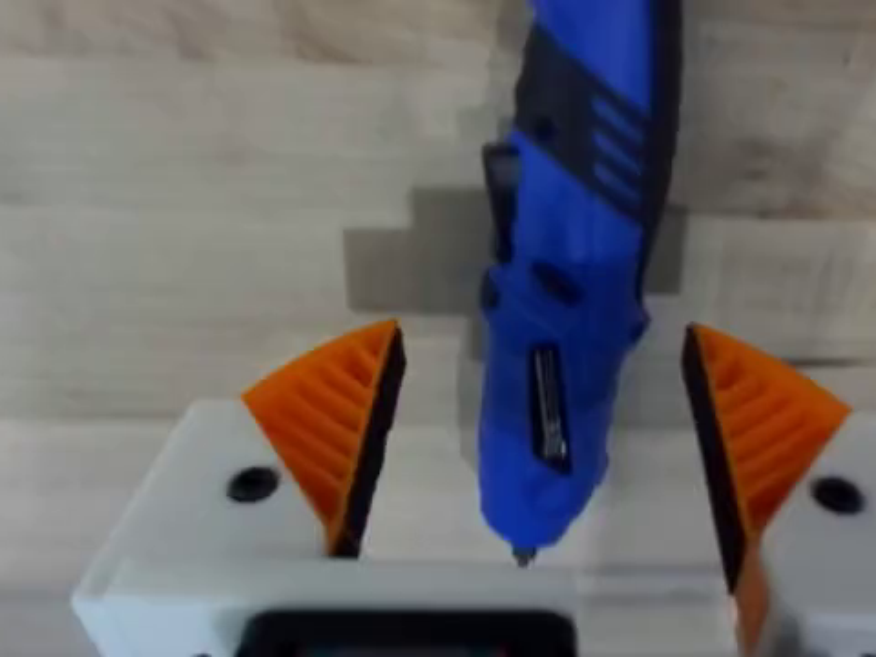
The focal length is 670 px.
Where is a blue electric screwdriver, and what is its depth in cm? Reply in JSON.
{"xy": [581, 163], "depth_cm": 18.2}
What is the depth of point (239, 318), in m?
0.245
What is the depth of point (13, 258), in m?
0.232
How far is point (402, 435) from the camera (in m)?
0.272
